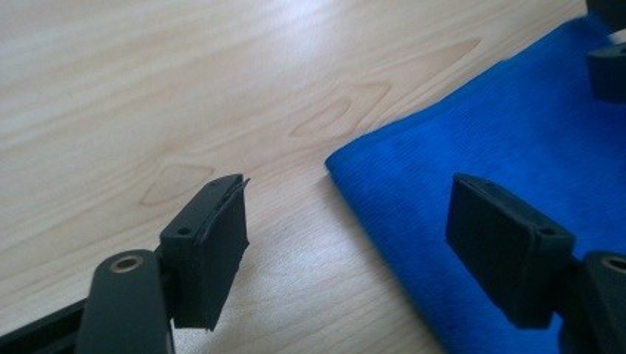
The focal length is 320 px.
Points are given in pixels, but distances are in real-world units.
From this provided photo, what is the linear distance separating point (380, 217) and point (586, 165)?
0.11m

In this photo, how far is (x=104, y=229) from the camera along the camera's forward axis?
0.12 meters

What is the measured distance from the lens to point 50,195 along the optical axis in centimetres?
12.6

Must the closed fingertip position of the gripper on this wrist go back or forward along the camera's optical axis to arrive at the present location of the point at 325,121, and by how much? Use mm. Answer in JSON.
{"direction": "forward", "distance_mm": 40}

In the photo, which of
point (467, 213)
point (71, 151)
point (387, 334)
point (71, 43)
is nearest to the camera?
point (467, 213)

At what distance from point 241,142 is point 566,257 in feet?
0.39

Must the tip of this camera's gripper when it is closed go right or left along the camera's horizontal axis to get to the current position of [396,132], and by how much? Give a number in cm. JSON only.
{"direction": "right", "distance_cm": 2.7}

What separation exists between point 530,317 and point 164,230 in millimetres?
81

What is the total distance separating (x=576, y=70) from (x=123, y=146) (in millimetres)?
229

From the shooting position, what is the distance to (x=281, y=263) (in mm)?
122

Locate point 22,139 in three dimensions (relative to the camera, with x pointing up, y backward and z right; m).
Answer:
(0.016, -0.136, -0.124)

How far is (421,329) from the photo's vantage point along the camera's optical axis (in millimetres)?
113

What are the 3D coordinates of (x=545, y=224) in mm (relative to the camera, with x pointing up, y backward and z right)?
(-10, -68, 50)

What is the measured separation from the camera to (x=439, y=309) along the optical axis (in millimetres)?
100

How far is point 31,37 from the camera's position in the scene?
162 millimetres

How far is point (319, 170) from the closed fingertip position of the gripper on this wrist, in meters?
0.03

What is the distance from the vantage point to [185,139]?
14.2cm

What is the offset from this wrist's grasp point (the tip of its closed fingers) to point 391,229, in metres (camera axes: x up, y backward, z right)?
(-0.013, -0.012, 0.021)

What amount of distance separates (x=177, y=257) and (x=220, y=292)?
17 mm

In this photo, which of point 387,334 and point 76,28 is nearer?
point 387,334

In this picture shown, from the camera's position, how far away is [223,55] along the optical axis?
167 mm

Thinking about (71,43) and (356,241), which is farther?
(71,43)

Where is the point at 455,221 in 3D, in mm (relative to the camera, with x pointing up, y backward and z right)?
(-13, -93, 41)

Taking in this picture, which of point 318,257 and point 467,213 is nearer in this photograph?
point 467,213

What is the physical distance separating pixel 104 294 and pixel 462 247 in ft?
0.28

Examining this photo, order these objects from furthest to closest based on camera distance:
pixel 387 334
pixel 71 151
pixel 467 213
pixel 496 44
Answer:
pixel 496 44 → pixel 71 151 → pixel 387 334 → pixel 467 213

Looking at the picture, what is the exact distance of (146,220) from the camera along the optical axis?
4.91 inches
